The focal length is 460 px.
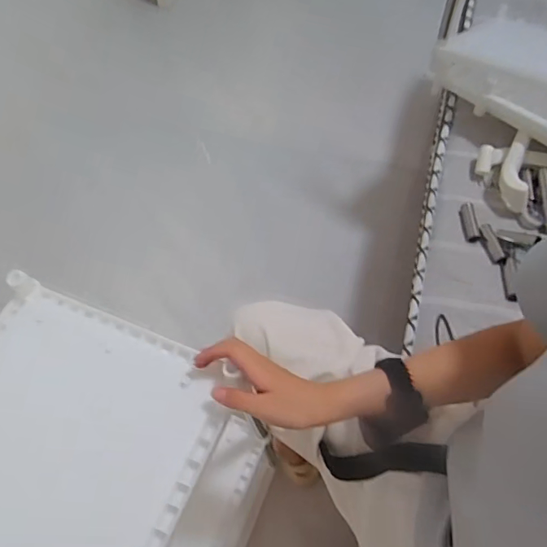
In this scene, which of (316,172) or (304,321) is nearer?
(304,321)

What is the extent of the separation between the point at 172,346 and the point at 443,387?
27.9 centimetres

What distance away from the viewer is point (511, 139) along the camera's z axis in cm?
91.0

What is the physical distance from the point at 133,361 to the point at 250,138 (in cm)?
110.4

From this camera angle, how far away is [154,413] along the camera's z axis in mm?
622

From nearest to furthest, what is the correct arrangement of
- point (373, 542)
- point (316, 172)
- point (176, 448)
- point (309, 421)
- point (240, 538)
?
point (309, 421) < point (373, 542) < point (176, 448) < point (240, 538) < point (316, 172)

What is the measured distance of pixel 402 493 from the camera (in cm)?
49.8

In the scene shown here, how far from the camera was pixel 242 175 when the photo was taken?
1610 millimetres

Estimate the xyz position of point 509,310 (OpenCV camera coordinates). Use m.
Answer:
(0.384, 0.060, 0.744)

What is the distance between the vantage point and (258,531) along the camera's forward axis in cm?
97.2

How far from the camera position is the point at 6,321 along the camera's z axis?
52.9 cm

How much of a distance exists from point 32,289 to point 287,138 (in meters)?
1.16

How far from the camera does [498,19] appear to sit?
1.07 meters

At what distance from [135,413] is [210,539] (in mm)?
221

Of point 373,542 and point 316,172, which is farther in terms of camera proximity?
point 316,172

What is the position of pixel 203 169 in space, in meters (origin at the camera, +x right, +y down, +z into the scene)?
(-0.243, -0.363, 1.605)

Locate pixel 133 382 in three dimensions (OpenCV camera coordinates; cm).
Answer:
(-19.0, 14.7, 62.0)

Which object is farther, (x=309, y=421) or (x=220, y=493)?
(x=220, y=493)

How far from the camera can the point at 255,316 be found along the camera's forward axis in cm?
70.5

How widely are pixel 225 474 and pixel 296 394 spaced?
350mm

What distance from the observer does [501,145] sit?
3.022 feet

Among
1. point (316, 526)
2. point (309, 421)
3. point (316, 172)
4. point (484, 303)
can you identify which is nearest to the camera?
point (309, 421)

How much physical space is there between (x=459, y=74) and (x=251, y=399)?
843mm
